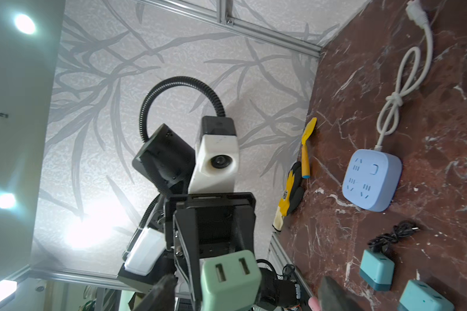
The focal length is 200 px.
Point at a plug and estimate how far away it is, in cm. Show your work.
Position in the image: (229, 286)
Opposite edges: (201, 293), (261, 280)
Apparent span = sqrt((261 - 201)**2 + (293 - 280)**2) = 61 px
Actual span ~ 4.1 cm
Depth = focal length * actual span / apparent span = 200 * 4.1 / 61 = 13.4 cm
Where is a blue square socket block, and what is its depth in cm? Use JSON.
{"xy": [370, 179], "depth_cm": 35.0}
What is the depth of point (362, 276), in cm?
33.0
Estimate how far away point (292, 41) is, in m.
0.783
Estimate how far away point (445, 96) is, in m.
0.283
